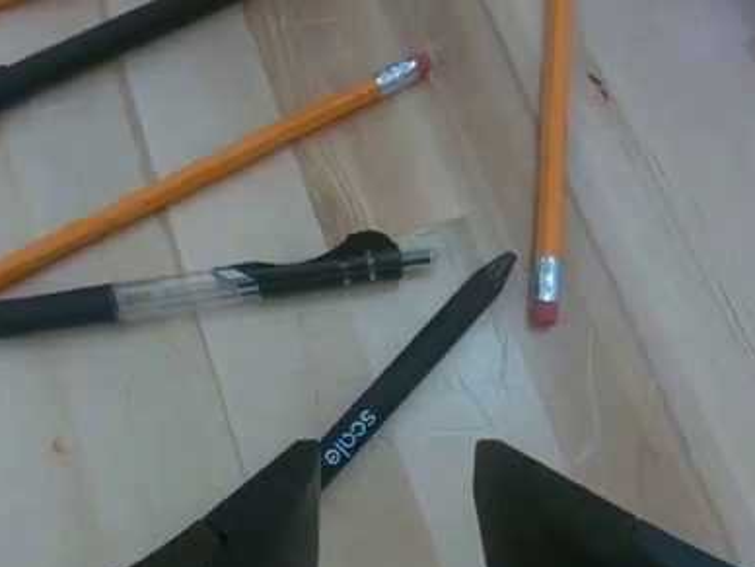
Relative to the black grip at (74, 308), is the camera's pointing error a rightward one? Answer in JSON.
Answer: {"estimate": "yes"}
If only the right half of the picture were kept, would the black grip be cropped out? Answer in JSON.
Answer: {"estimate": "yes"}
